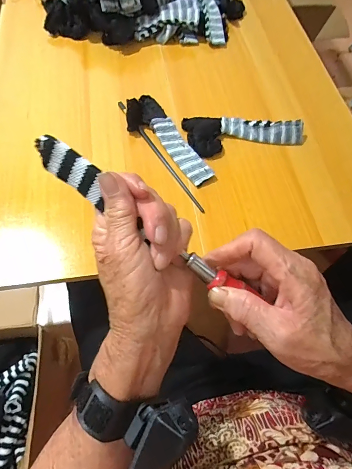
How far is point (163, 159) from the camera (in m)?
0.453
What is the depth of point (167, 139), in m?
0.440
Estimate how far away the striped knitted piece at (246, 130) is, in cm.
47.4
